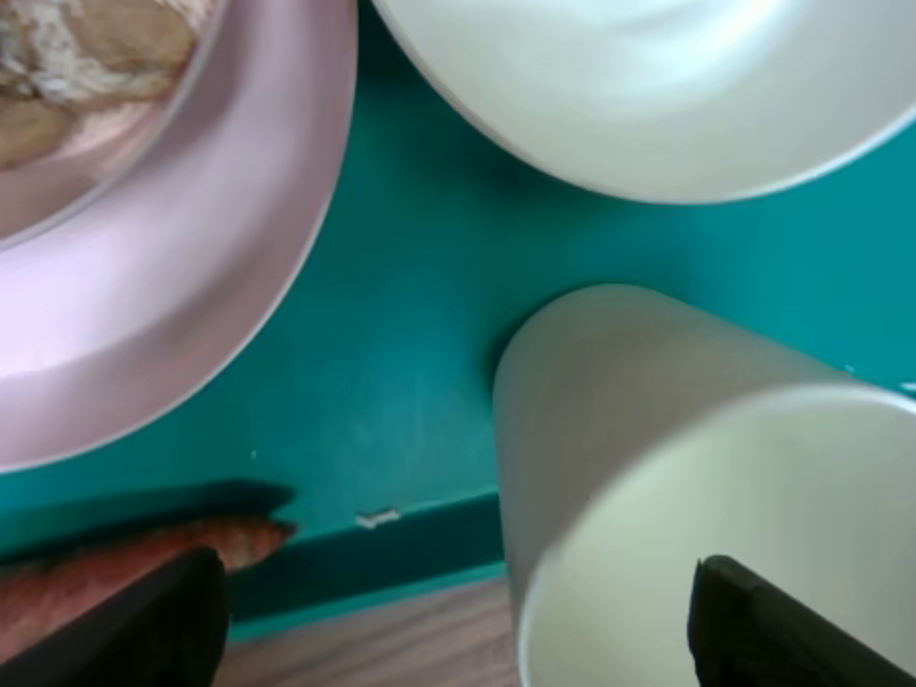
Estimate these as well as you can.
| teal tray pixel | 402,416 |
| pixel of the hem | not in frame |
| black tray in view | false |
